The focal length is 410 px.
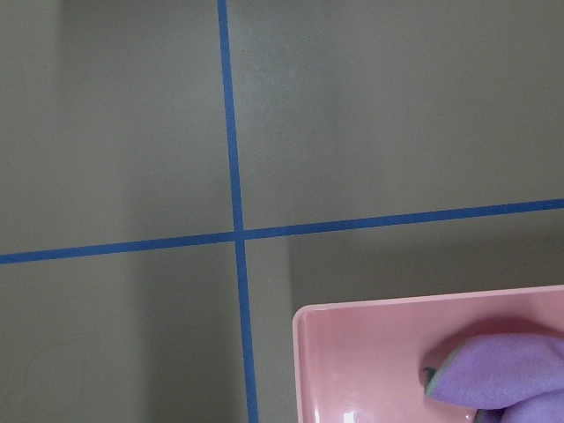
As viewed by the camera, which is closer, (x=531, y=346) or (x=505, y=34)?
(x=531, y=346)

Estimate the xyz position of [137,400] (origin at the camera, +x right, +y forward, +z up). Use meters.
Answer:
(-0.147, 0.409, -0.191)

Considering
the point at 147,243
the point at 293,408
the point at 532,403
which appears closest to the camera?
the point at 532,403

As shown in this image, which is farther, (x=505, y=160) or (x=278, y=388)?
(x=505, y=160)

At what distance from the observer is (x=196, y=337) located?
418mm

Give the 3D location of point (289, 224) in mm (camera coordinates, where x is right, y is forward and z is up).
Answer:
(7, 433, -15)

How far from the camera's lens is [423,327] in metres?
0.410

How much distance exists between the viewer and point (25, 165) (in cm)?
45.2

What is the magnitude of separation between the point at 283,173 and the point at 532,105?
11.16 inches

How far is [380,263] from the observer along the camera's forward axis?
1.391 feet

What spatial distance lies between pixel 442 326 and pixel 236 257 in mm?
221

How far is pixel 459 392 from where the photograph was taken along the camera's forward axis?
14.21 inches

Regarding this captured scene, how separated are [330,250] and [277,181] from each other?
0.094 meters

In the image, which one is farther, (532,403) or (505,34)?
(505,34)

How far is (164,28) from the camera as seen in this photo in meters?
0.474

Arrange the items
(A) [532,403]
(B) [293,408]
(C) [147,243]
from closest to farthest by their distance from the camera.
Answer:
(A) [532,403] → (B) [293,408] → (C) [147,243]

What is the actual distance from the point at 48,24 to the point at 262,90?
0.879 feet

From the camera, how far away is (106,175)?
447 millimetres

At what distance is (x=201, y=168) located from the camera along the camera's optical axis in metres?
0.446

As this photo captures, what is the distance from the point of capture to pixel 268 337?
41.6 cm

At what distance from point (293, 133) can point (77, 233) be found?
0.256m

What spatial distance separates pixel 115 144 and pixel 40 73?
0.127m

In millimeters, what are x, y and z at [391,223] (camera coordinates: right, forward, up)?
(115, 430, -14)
